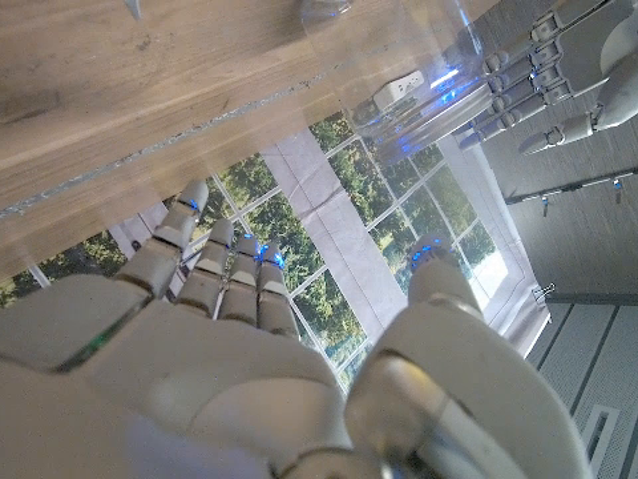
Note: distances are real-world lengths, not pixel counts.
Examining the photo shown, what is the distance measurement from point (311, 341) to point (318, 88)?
0.46 meters

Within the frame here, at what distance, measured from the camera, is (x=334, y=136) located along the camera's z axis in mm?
753

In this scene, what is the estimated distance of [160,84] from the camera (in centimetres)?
20.7

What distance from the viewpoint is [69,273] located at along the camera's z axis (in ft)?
1.46

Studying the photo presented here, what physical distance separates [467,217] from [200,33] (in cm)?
90.8

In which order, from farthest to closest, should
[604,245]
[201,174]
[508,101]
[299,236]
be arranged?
[604,245] → [299,236] → [201,174] → [508,101]

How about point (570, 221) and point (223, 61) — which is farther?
point (570, 221)

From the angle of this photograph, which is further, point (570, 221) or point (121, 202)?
point (570, 221)

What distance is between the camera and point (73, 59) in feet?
0.47

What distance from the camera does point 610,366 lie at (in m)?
1.46

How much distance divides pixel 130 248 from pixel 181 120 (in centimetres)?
31.7

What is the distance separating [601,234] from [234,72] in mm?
2074

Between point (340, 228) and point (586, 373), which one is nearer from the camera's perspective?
point (340, 228)

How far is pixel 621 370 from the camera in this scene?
1.43 meters

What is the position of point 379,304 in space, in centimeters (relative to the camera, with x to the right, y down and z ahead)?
(14.6, 14.8, 75.1)

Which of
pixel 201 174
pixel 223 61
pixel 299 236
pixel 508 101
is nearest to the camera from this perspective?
pixel 223 61

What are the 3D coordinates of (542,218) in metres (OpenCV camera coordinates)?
(1.245, -0.103, 1.825)

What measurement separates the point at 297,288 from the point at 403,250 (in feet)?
1.04

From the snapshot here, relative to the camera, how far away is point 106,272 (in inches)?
18.61

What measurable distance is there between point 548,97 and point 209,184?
52.1 cm

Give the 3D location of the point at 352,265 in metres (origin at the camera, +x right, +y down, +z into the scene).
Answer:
(0.079, 0.059, 0.727)

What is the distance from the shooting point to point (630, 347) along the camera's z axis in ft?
4.91

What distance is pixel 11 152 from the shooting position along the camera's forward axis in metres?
0.17
